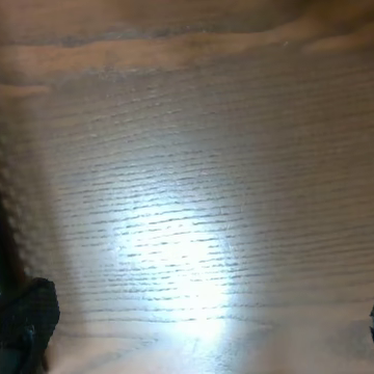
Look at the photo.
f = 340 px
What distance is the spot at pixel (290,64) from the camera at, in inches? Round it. 7 in
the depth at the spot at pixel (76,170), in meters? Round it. 0.21 m
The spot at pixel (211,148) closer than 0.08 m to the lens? No
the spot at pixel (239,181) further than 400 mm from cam No
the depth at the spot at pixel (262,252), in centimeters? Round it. 22 cm
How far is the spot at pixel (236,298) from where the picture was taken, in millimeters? 230 mm
